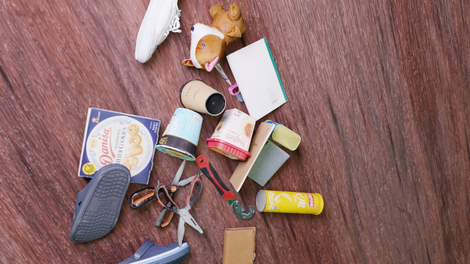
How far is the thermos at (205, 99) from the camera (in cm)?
90.4
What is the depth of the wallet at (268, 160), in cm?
104.4
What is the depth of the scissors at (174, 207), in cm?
95.3
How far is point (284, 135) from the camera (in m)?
0.998
